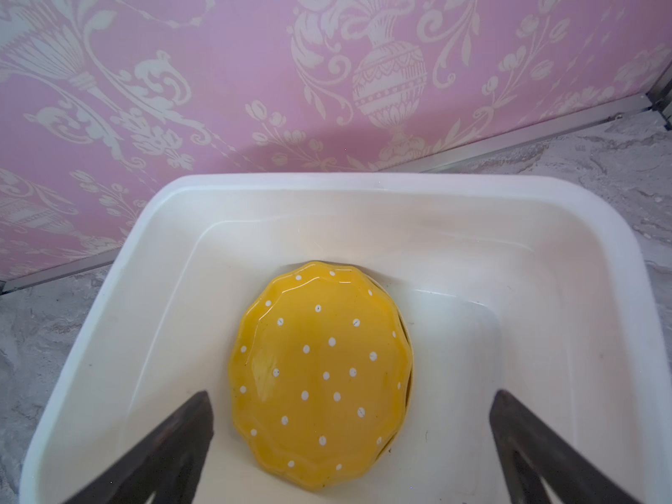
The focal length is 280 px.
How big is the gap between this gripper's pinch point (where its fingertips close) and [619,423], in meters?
0.112

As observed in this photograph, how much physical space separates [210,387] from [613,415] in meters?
0.315

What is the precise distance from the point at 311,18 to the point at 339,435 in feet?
1.156

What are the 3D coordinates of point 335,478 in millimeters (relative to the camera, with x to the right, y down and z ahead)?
(0, 187, 253)

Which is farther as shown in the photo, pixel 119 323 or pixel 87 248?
pixel 87 248

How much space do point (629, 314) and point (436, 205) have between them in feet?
0.330

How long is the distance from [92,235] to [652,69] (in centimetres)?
83.3

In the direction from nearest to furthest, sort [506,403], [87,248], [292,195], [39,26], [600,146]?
[506,403] < [292,195] < [39,26] < [600,146] < [87,248]

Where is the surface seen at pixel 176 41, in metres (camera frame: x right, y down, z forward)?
(-0.139, -0.172, 0.251)

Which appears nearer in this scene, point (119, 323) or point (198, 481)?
point (198, 481)

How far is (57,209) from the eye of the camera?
1.447ft

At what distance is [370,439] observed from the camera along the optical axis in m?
0.259

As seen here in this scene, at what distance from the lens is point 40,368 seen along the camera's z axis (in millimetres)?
483

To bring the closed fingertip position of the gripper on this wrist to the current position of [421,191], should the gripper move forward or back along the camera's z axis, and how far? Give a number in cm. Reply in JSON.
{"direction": "forward", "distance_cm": 7.3}

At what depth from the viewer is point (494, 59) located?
28.5 cm

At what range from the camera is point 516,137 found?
35.5 centimetres

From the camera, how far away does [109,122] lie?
0.317 metres

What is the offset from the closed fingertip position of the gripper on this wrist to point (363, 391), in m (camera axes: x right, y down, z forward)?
(0.022, 0.078, 0.181)

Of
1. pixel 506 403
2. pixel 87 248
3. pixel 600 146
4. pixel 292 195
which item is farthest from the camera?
pixel 87 248

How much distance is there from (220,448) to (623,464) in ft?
1.069

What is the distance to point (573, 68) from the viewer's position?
11.79 inches

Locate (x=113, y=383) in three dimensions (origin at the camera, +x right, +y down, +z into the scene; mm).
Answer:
(-169, 93, 224)

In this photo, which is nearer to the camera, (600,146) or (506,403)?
(506,403)

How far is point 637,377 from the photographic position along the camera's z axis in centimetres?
10.6

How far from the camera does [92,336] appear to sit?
213 millimetres

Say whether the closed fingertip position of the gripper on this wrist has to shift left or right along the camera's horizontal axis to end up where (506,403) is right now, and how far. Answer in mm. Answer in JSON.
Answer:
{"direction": "right", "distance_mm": 48}

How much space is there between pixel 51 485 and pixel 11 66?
1.051 ft
